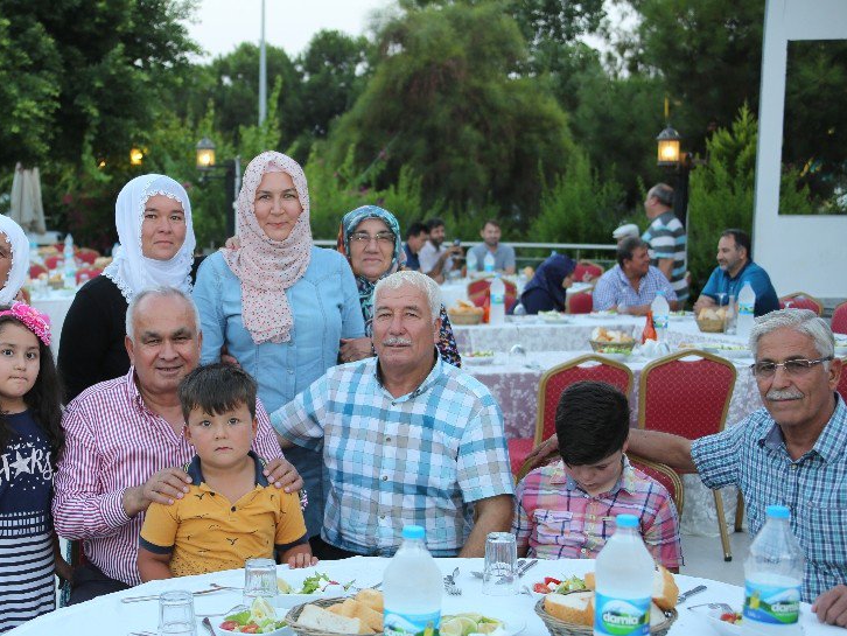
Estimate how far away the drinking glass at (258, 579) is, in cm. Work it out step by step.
Opposite edges: (271, 558), (271, 605)
True size: about 9.7 cm
Size in pixels = 605 - 558 = 47 px
Focal length: about 1080 px
Depth = focal length * true size / size in pixels = 1080 * 9.7 / 47 = 222.9 cm
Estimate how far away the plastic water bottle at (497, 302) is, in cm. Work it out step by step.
Opposite edges: (498, 275), (496, 324)
True size: about 35.1 cm
Size in pixels = sqrt((498 - 496)^2 + (324 - 275)^2) = 49 px
Depth = focal length * true size / size in pixels = 1080 * 35.1 / 49 = 773.6 cm
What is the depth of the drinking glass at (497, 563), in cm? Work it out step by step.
Opposite edges: (499, 532), (499, 595)
True size: about 13.9 cm
Size in pixels = 595 - 532 = 63 px
Depth = focal length * true size / size in pixels = 1080 * 13.9 / 63 = 238.3 cm
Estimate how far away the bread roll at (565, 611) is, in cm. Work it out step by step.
Opposite edges: (543, 609), (593, 609)
True size: about 9.0 cm
Size in pixels = 593 - 543 = 50 px
Depth = focal length * true size / size in pixels = 1080 * 9.0 / 50 = 194.4 cm
